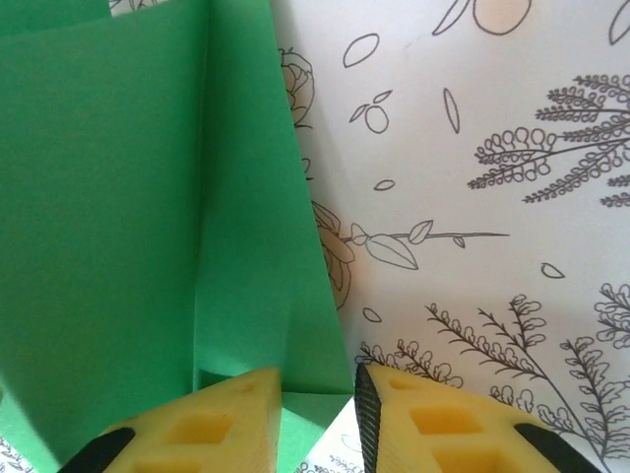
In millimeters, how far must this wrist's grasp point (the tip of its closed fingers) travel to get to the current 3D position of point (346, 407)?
11

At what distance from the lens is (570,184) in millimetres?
68

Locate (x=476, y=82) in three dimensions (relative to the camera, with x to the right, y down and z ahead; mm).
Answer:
(29, -28, 70)

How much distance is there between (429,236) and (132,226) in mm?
59

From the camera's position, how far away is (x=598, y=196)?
0.221 ft

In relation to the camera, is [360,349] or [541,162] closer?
[541,162]

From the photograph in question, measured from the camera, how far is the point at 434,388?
2.96 inches

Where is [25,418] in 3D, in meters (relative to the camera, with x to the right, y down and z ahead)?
(-0.048, 0.030, 0.062)

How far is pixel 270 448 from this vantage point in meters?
0.077

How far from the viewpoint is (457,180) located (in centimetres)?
7.6

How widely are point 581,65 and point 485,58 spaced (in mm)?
15

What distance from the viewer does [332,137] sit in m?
0.083

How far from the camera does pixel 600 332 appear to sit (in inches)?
2.83

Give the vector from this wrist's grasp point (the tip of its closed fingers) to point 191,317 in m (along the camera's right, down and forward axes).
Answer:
(-0.033, -0.015, 0.003)

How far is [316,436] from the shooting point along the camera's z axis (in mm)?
97

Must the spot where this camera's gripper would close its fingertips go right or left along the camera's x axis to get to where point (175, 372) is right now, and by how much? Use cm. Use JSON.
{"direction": "left", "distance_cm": 3.6}

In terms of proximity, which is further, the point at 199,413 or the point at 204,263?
the point at 204,263

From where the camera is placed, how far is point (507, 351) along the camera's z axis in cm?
7.9

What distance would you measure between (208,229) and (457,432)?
2.65 inches

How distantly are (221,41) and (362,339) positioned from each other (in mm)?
73

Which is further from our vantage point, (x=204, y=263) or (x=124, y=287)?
(x=204, y=263)

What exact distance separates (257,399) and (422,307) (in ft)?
0.129

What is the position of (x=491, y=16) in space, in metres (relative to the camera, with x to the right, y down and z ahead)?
(0.031, -0.039, 0.067)
